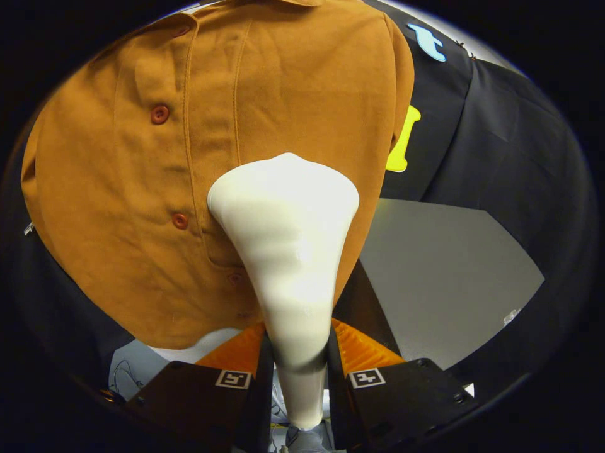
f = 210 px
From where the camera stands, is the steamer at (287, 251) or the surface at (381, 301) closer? steamer at (287, 251)
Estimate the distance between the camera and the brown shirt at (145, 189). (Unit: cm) 12.4
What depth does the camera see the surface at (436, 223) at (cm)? 31.0
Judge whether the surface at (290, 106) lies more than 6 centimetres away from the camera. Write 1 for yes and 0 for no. 1
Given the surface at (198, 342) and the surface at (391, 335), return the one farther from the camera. surface at (198, 342)
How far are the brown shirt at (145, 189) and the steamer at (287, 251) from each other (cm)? 12.6
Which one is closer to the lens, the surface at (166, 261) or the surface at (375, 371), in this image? surface at (375, 371)
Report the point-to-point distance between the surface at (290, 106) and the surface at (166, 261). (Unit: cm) 18.4
